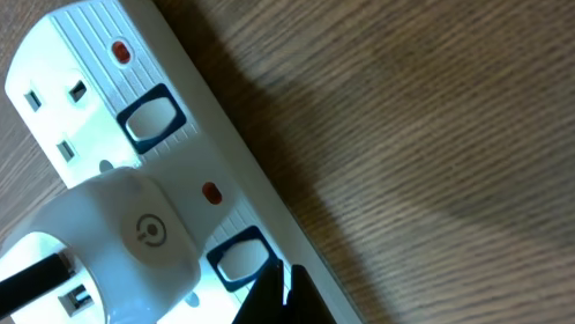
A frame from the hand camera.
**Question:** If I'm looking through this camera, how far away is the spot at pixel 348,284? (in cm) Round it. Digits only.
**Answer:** 13

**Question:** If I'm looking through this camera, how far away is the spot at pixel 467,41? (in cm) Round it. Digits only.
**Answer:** 10

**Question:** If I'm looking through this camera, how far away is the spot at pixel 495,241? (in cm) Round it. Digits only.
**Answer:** 11

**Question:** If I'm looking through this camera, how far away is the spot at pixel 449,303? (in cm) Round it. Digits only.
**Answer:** 12

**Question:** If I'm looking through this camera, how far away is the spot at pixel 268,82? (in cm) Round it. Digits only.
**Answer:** 12

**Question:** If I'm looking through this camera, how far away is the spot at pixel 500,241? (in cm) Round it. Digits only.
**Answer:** 11

